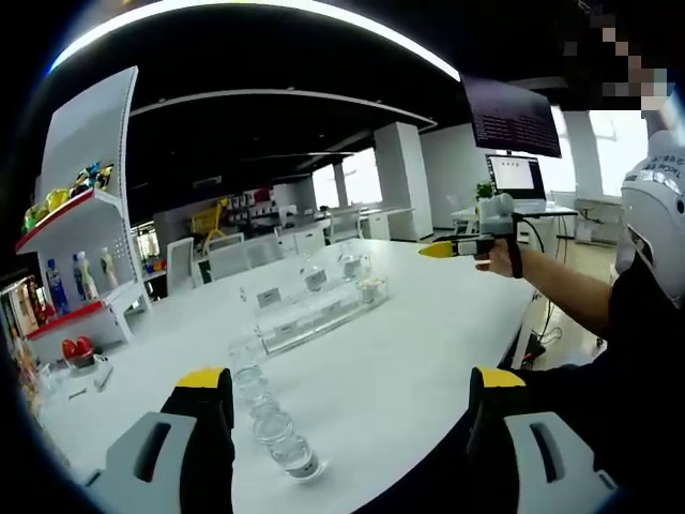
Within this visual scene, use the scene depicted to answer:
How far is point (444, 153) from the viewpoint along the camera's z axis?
15.503ft

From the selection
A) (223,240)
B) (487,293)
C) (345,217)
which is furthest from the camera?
(345,217)

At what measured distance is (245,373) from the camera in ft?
0.764

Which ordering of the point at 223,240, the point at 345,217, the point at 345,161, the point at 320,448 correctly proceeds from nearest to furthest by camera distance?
the point at 320,448, the point at 223,240, the point at 345,217, the point at 345,161

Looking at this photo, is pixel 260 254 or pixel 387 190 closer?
pixel 260 254

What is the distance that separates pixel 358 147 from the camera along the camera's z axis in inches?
210.84

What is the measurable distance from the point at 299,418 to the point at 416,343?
24.3cm

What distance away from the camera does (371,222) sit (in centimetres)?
334.5

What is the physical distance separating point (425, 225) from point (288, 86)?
12.296 feet

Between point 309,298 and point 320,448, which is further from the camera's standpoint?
point 309,298

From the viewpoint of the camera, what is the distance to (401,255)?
38.93 inches

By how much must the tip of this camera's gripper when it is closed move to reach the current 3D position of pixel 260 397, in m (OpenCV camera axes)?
(-0.106, 0.116, 0.100)

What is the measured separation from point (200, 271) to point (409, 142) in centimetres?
442.5

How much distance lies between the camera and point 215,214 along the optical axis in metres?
2.359

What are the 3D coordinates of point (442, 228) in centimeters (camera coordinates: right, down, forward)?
(234.8, -82.2, 535.7)

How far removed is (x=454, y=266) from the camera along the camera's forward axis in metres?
0.736

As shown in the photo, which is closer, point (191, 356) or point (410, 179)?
point (191, 356)

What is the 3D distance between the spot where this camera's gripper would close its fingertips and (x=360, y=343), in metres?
0.314

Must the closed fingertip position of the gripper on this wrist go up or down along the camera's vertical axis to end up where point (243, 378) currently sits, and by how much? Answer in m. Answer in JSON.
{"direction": "down", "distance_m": 0.090}

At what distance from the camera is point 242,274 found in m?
1.112

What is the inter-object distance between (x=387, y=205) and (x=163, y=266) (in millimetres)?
4386

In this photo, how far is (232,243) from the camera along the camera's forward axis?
7.131 ft

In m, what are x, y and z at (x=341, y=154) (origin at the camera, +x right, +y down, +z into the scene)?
(-0.203, -2.800, 5.509)

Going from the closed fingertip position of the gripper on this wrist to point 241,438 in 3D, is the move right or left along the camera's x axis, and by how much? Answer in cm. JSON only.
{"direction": "left", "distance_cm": 14.4}

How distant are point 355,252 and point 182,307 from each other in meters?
0.885

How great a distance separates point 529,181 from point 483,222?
0.852 metres

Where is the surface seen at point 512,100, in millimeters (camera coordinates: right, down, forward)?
(757, -749, 639)
